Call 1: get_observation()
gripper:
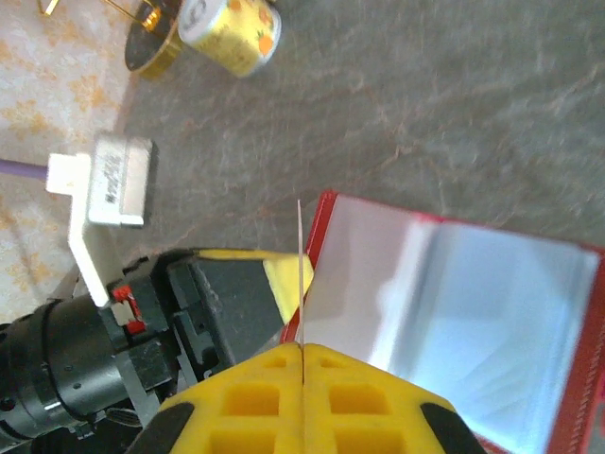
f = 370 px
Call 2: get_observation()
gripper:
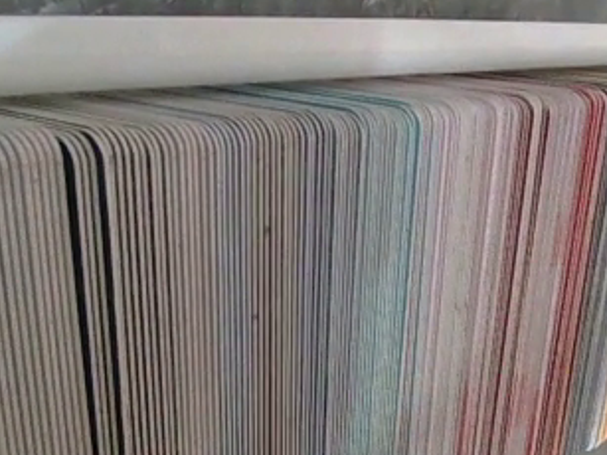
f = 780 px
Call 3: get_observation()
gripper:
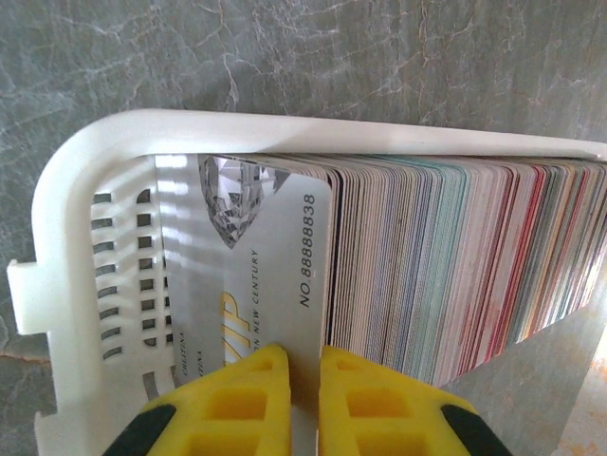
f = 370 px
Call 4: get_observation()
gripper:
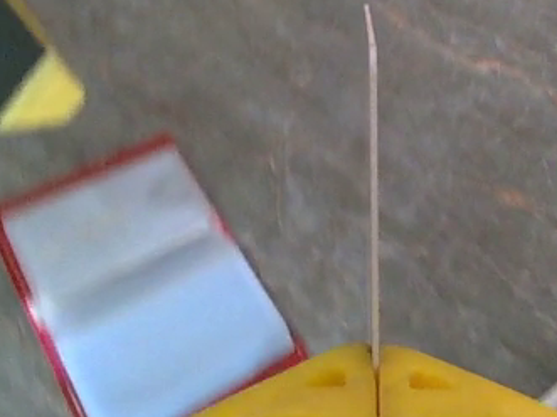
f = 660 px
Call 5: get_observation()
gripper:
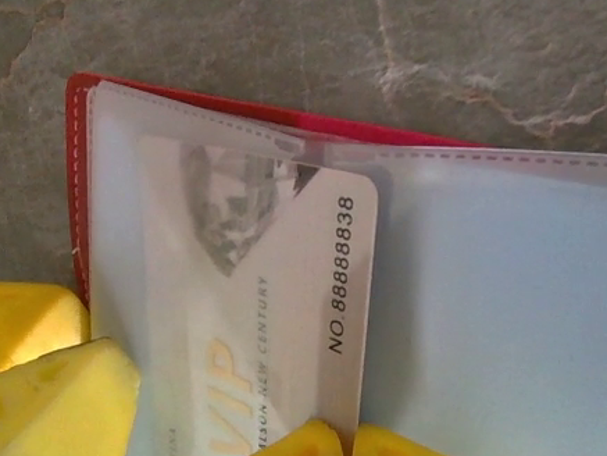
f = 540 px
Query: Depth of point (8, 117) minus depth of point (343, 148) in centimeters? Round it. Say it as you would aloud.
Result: six centimetres
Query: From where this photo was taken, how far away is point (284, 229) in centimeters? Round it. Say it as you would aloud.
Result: nine centimetres
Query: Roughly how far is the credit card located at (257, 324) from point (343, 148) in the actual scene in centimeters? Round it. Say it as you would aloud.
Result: three centimetres
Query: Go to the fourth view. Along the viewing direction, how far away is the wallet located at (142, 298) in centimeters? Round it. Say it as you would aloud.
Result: thirty-five centimetres
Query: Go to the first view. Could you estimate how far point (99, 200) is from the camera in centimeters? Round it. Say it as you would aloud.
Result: sixteen centimetres
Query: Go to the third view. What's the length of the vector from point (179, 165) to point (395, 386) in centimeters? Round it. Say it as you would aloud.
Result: eight centimetres
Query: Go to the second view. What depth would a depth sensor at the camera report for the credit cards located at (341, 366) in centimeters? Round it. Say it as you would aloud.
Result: eleven centimetres
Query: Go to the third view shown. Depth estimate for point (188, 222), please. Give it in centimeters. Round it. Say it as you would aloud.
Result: eleven centimetres
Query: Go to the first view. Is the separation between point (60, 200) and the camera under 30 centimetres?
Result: no
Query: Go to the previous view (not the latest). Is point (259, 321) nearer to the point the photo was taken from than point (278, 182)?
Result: yes
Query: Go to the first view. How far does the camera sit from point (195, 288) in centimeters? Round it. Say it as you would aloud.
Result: eighteen centimetres
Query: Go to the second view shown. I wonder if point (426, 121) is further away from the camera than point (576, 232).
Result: no
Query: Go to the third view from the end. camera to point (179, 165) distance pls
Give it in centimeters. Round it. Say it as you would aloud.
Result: ten centimetres
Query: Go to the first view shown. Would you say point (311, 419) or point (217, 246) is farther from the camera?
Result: point (217, 246)
